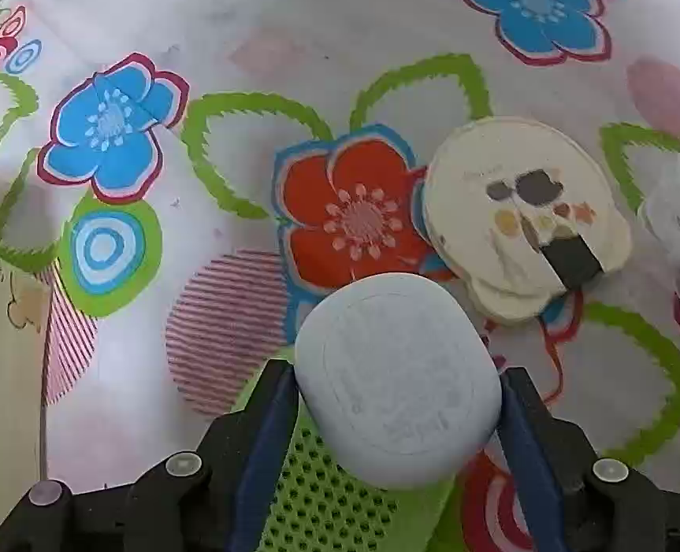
1. how far away is the spot at (120, 183) from the camera in this shot
In this image, the depth of the spot at (120, 183) is roughly 185 millimeters.
2. What is the depth value of the spot at (348, 531)?
The picture puts the spot at (348, 531) at a depth of 134 millimeters.
3. How far away from the viewer does the spot at (159, 502) sit?
Measured from the camera, the spot at (159, 502) is 69 millimeters away.
4. Which is nearest the camera out of the spot at (76, 482) and the spot at (261, 463)?
Of the spot at (76, 482) and the spot at (261, 463), nearest the camera position is the spot at (261, 463).
5. How much distance separates the camera from the spot at (131, 380)?
The z-distance from the camera to the spot at (131, 380) is 158 millimeters.
